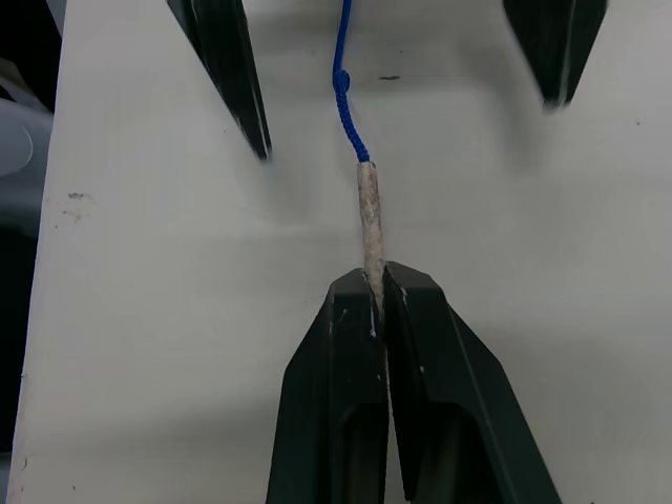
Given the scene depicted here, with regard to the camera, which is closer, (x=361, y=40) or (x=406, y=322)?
(x=406, y=322)

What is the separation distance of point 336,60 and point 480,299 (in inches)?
3.20

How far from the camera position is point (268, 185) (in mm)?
116

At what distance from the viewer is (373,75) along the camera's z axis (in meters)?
0.126

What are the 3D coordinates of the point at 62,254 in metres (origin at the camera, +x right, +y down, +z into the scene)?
(-0.075, 0.001, 0.111)

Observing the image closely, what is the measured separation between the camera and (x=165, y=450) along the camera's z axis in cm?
9.4

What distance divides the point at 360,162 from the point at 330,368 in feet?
0.207

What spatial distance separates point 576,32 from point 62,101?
0.474 ft

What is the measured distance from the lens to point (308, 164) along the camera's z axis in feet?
0.387

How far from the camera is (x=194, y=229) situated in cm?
11.3

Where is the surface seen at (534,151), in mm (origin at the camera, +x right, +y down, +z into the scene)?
(58, -28, 119)

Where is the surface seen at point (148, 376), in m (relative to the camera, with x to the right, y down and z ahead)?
(-0.046, 0.031, 0.100)

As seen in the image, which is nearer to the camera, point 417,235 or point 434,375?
point 434,375

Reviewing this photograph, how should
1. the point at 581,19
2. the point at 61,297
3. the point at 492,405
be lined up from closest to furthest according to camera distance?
1. the point at 492,405
2. the point at 581,19
3. the point at 61,297

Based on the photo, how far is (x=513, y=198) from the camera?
11.4 cm

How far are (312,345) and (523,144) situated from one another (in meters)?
0.090

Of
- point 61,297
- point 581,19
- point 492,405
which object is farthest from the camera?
point 61,297

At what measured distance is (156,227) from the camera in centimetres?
11.4

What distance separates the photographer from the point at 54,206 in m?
0.116

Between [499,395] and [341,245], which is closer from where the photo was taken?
[499,395]

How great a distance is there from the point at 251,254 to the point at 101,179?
0.174 feet

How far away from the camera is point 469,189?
0.114 metres

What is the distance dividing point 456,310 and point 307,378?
0.164ft
